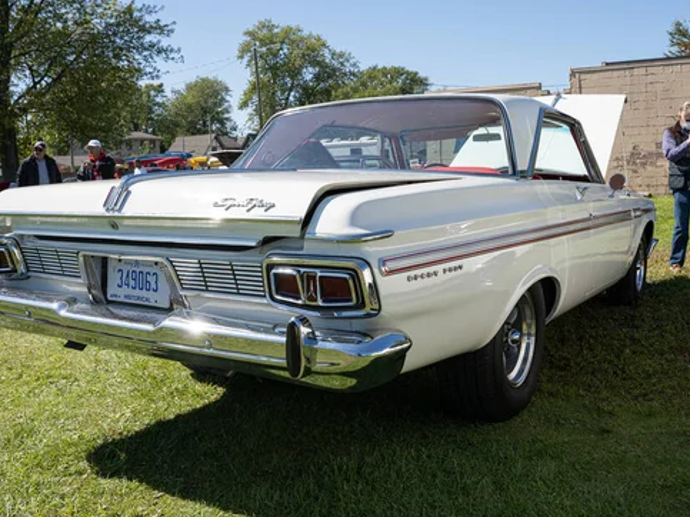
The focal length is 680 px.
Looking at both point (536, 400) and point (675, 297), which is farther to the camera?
point (675, 297)

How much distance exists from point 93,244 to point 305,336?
45.2 inches

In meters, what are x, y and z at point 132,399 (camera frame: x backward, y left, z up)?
(-3.63, 1.13, -0.75)

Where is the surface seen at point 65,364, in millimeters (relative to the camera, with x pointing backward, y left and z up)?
(-4326, 1767, -671)

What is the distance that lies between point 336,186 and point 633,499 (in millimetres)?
1542

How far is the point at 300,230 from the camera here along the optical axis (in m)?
2.22

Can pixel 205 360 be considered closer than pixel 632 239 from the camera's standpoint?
Yes

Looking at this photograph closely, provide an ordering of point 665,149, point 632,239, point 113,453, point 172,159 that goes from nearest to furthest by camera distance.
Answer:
1. point 113,453
2. point 632,239
3. point 665,149
4. point 172,159

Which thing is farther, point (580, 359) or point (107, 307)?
point (580, 359)

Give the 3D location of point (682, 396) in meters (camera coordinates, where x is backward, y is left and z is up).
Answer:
(-3.46, -1.72, -0.70)

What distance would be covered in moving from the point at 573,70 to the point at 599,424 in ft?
45.1

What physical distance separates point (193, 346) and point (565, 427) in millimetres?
1744

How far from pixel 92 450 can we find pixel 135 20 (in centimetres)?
1829

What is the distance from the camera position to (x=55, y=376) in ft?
13.5

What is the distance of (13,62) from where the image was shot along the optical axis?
57.2ft

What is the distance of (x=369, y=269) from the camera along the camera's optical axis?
215 cm

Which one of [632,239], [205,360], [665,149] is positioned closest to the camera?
[205,360]

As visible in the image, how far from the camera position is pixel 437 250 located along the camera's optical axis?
2408mm

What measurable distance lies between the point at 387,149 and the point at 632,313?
8.23ft

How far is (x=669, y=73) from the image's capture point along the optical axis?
47.8 feet

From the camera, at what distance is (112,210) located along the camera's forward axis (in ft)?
8.72

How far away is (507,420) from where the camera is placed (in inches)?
122

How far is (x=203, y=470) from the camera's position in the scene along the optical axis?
2.76 meters
